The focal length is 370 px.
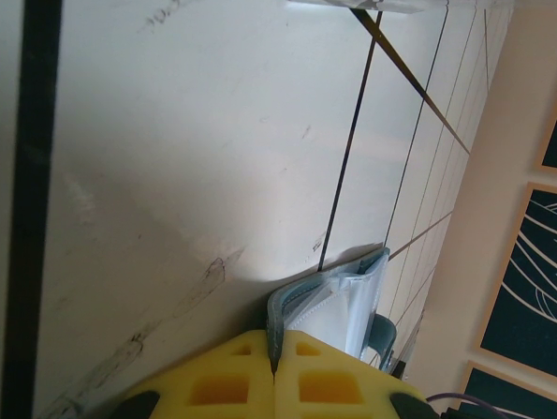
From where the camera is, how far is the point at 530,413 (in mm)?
666

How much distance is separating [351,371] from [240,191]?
0.042 metres

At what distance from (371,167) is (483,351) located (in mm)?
703

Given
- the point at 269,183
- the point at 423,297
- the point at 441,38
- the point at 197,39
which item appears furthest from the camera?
the point at 423,297

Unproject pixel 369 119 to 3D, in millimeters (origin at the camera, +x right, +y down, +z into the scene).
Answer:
(33, -33, 136)

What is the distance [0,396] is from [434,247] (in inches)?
21.81

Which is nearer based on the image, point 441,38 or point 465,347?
point 441,38

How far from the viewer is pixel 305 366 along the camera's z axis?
0.234ft

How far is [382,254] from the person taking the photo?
0.205m

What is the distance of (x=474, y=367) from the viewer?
70.6 centimetres

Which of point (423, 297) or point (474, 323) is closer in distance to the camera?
point (423, 297)

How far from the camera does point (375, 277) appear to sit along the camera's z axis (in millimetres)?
184

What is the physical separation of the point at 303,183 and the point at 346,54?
38 millimetres

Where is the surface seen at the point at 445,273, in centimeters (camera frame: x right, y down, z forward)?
(31.7, 12.1, 70.8)

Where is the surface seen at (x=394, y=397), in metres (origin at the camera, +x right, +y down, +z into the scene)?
(0.019, 0.031, 0.061)

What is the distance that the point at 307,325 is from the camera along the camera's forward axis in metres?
0.120

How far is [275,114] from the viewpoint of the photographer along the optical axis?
8.1 cm

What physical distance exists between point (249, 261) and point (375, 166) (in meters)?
0.092

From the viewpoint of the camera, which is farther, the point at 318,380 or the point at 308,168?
the point at 308,168

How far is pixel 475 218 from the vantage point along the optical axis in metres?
0.680

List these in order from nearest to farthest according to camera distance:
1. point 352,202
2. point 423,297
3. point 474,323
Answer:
point 352,202
point 423,297
point 474,323

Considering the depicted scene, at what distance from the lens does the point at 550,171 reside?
0.633m

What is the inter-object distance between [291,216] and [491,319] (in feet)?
2.396
